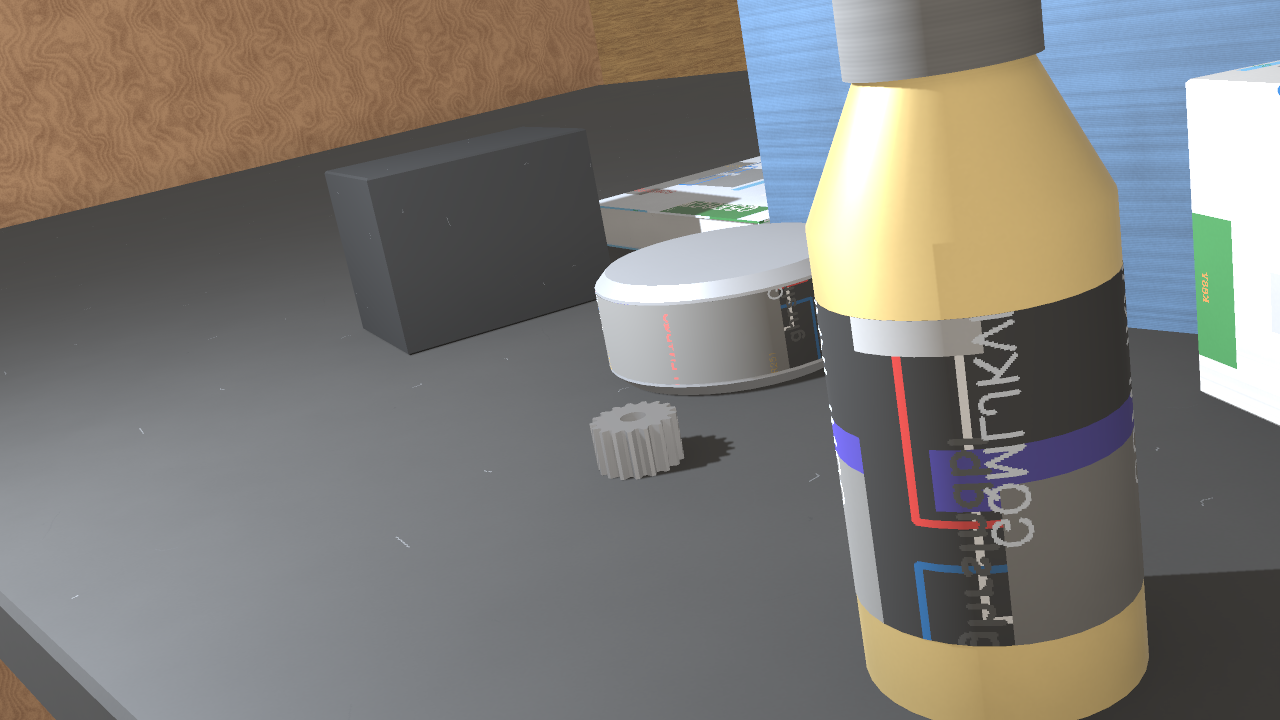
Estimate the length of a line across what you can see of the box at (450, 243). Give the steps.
True span: about 11.0 cm
Opposite edges: (348, 267), (600, 210)
Apparent span = sqrt((600 - 348)^2 + (267 - 210)^2) = 258 px
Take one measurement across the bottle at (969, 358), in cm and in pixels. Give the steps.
True span: about 4.5 cm
Opposite edges: (824, 368), (1128, 348)
Apparent span = sqrt((1128 - 824)^2 + (368 - 348)^2) = 305 px
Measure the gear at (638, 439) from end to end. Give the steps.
True span: about 2.2 cm
Opposite edges: (595, 448), (679, 432)
Apparent span = sqrt((679 - 595)^2 + (448 - 432)^2) = 86 px
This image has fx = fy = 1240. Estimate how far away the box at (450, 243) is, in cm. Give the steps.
Depth = focal length * true span / apparent span = 1240 * 11.0 / 258 = 52.9 cm
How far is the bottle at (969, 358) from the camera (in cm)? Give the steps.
Depth = focal length * true span / apparent span = 1240 * 4.5 / 305 = 18.3 cm
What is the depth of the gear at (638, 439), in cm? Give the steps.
Depth = focal length * true span / apparent span = 1240 * 2.2 / 86 = 31.7 cm
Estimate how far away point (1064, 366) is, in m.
0.178
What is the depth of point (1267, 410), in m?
0.285
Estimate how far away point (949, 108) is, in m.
0.174
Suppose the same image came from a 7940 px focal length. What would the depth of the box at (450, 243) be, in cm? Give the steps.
Depth = focal length * true span / apparent span = 7940 * 11.0 / 258 = 338.5 cm
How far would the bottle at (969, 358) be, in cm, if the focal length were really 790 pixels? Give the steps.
Depth = focal length * true span / apparent span = 790 * 4.5 / 305 = 11.7 cm
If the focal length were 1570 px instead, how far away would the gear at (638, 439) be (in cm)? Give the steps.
Depth = focal length * true span / apparent span = 1570 * 2.2 / 86 = 40.2 cm
